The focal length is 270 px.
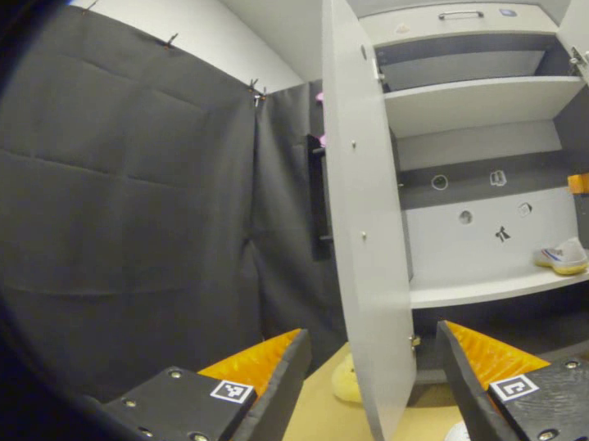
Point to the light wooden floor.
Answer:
[338, 439]

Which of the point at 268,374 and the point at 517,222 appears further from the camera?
the point at 517,222

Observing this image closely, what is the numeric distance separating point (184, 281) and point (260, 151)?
2.080 ft

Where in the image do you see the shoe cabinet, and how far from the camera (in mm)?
[478,105], 427 mm

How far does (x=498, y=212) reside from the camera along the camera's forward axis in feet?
1.606

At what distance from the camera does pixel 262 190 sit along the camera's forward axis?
39.15 inches

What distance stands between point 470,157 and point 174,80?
4.076ft

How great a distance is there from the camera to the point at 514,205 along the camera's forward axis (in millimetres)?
464

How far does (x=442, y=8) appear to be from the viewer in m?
0.387

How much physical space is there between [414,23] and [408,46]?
0.275 ft

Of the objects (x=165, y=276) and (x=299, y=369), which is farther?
(x=165, y=276)

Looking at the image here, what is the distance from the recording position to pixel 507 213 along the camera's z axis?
0.476m

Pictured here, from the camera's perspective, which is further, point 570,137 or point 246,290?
point 246,290

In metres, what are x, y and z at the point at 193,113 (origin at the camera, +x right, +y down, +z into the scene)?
(-0.506, -0.532, 1.072)

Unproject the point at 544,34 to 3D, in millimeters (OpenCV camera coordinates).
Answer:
(536, -506, 235)

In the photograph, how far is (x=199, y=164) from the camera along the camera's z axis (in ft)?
3.518

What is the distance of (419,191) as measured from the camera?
61.1cm

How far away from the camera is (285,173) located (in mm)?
939

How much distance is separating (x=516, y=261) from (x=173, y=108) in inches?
53.92
